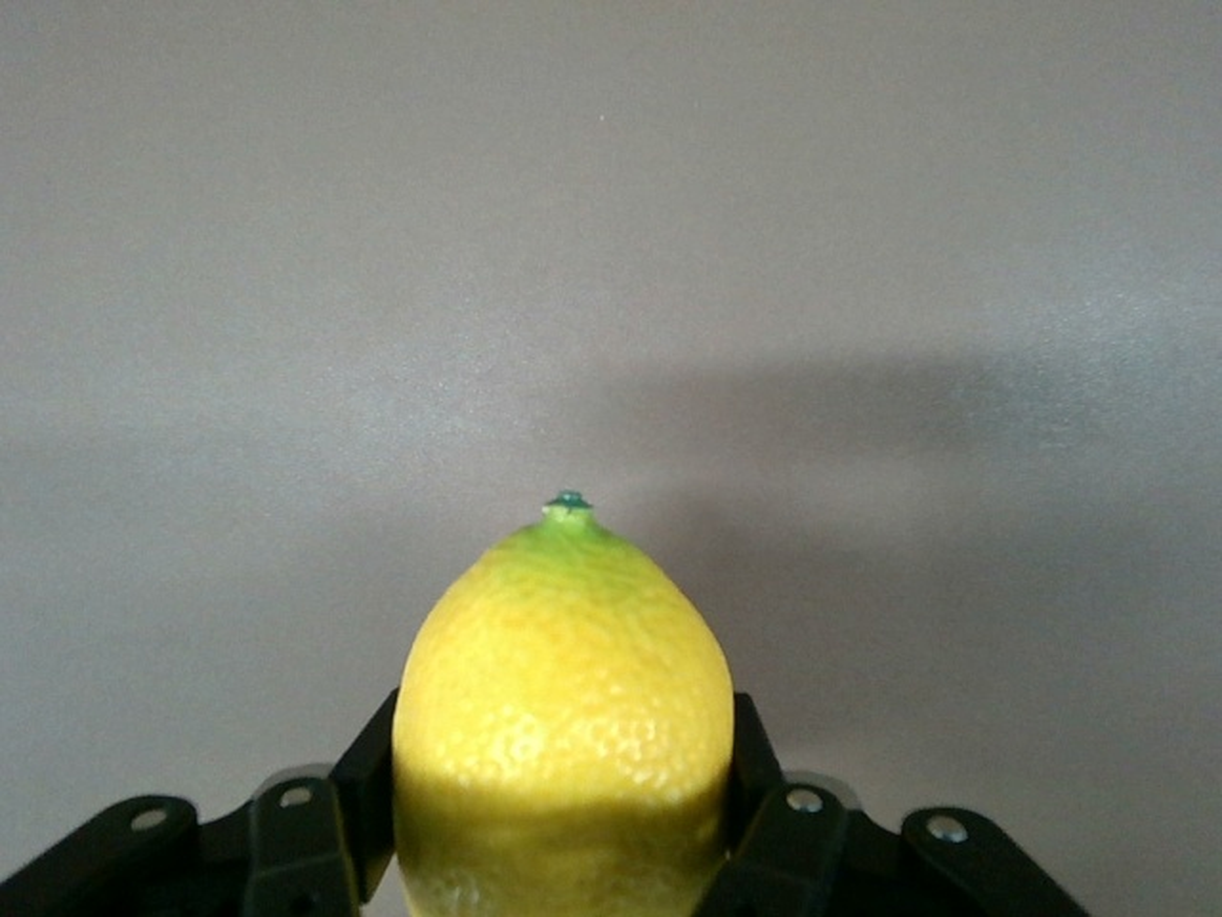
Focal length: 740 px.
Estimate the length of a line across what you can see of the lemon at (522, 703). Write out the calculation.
Physical size ~ 5.7 cm
Edges: (398, 703), (732, 703)
Apparent size = 732 - 398 = 334 px
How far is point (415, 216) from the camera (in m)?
0.23
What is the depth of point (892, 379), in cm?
23.0
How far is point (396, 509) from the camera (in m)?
0.24
